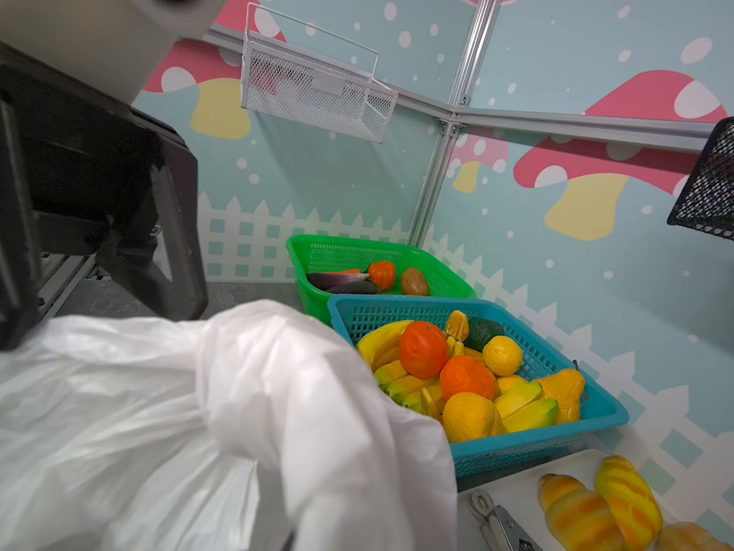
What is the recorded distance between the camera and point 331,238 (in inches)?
28.51

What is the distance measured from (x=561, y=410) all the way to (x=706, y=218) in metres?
0.26

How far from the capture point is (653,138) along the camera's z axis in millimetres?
414

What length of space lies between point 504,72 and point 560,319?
48.5 centimetres

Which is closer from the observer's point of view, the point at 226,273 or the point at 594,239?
the point at 594,239

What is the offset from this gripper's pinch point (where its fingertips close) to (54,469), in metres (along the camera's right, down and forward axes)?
(-0.059, -0.009, -0.033)

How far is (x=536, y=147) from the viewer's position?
591 millimetres

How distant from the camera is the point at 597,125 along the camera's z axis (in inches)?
18.68

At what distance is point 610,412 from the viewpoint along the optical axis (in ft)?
1.38

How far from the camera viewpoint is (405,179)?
78.9cm

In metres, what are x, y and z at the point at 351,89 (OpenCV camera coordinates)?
(-0.027, -0.283, 0.489)

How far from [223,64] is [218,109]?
0.07m

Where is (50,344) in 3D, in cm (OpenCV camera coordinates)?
(-6.7, 1.4, 6.2)

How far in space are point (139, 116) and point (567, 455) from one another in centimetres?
60.4

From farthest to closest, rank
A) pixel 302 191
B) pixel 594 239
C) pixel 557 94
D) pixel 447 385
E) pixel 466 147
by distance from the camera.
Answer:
pixel 466 147
pixel 302 191
pixel 557 94
pixel 594 239
pixel 447 385

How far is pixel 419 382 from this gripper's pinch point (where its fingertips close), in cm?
38.3

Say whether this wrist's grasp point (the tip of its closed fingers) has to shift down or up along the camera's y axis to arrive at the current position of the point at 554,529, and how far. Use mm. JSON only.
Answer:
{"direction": "down", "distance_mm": 212}

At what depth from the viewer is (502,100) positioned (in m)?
0.66

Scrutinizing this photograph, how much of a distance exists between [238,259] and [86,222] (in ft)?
1.94

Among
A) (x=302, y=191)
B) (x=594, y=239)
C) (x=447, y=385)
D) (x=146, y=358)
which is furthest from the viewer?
(x=302, y=191)

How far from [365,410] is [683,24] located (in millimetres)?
643

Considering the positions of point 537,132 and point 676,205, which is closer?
point 676,205

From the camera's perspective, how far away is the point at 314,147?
66.1cm

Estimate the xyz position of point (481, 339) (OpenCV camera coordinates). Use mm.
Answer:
(193, 100, 542)

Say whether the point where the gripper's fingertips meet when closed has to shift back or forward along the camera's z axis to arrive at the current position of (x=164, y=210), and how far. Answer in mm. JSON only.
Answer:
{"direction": "forward", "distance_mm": 27}

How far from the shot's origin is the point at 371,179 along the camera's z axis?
0.75m

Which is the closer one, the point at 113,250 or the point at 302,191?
the point at 113,250
